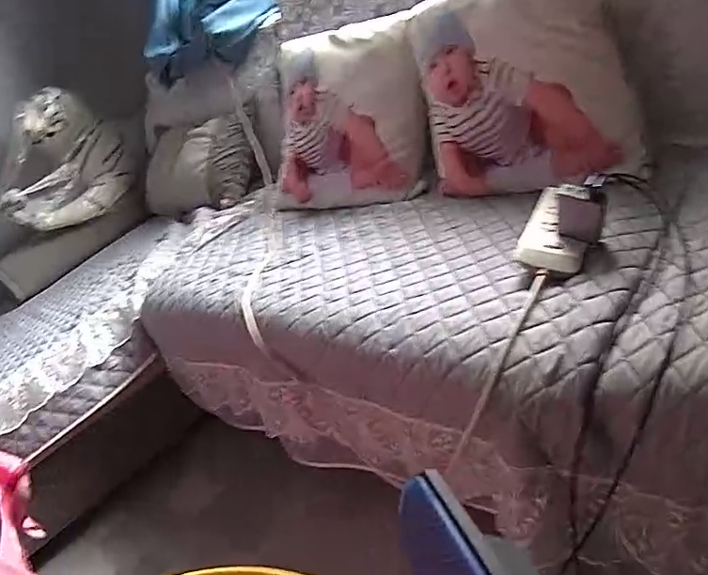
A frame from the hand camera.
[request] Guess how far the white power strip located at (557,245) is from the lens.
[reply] The white power strip located at (557,245) lies at roughly 25.4 in from the camera.
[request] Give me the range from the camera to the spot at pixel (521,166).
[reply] The spot at pixel (521,166) is at a depth of 34.5 in.
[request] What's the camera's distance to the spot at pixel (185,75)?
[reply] The spot at pixel (185,75) appears at a camera distance of 66.5 in.
